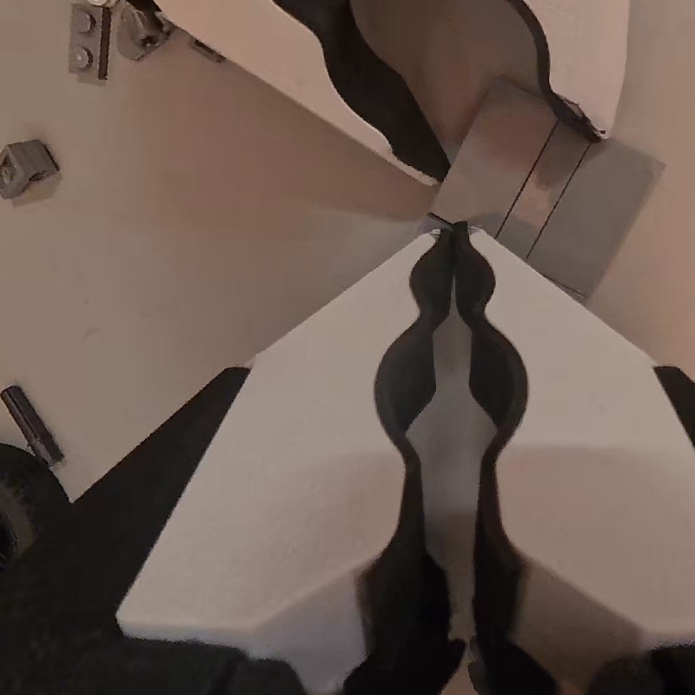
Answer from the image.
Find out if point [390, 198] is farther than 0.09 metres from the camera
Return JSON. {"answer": true}
